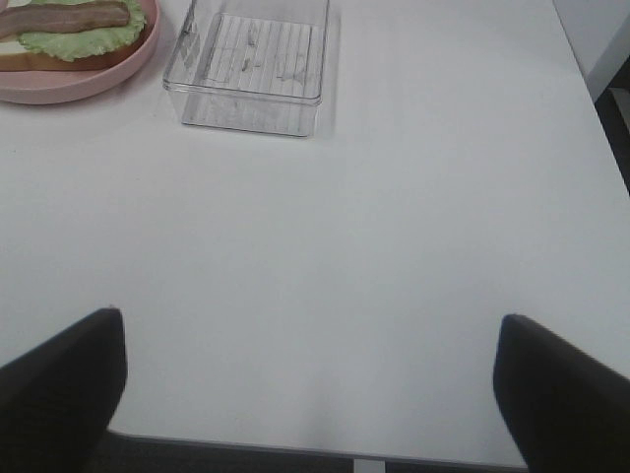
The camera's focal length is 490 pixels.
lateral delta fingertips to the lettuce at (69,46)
Left by 214 mm

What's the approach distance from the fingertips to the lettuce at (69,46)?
378 mm

